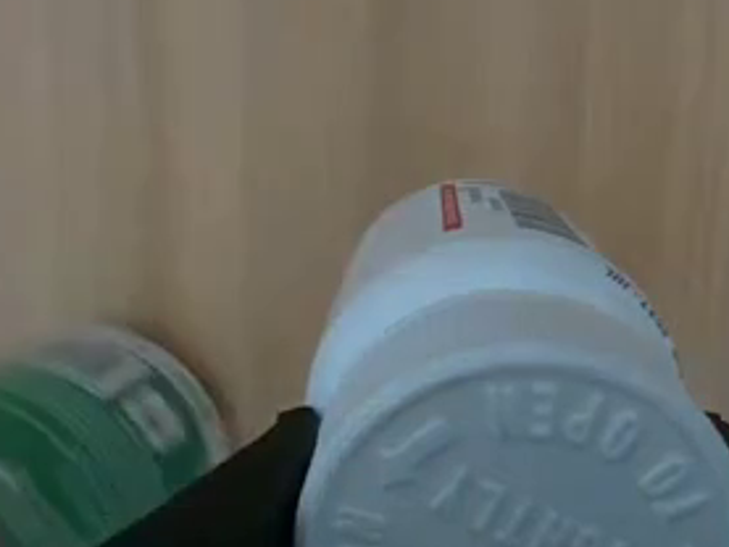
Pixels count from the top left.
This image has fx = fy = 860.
Relative to the camera, the spot at column 9, row 385 sits at a depth of 16.7 centimeters.
Relative to the camera, the white bottle at pixel column 511, row 487 sits at a depth of 7.8 centimeters.
Relative to the camera, the spot at column 222, row 227 sits at a depth of 20.5 centimeters.
Relative to the camera, the green bottle at pixel column 35, row 451 sits at a depth of 15.1 centimeters.
